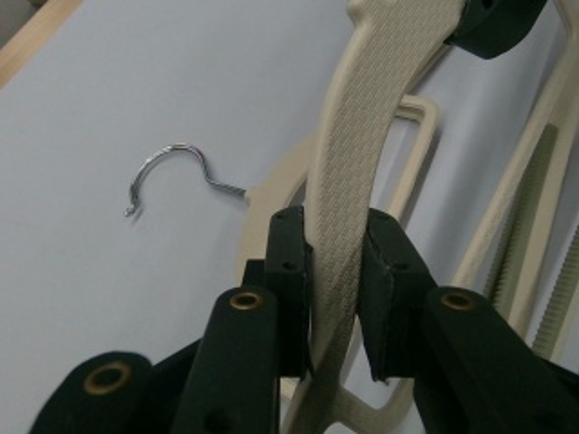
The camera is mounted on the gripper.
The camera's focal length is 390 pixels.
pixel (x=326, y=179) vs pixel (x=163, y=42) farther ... Pixel (x=163, y=42).
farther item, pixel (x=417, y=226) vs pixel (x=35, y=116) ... Pixel (x=35, y=116).
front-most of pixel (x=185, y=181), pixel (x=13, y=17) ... Pixel (x=185, y=181).
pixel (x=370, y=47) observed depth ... 7 cm.
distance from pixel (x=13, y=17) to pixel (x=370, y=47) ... 214 cm.
